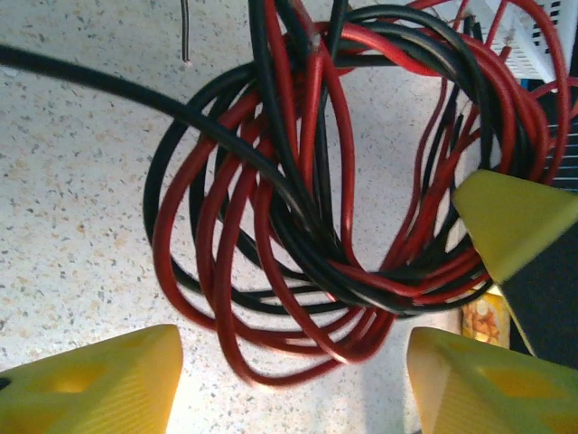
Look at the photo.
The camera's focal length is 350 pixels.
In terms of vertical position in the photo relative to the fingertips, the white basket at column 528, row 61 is further up.
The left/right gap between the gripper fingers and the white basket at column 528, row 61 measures 21.0 cm to the right.
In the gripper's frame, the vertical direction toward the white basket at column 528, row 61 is up.
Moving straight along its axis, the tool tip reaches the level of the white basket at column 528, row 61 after 27.9 cm.
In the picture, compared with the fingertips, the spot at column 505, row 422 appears lower.
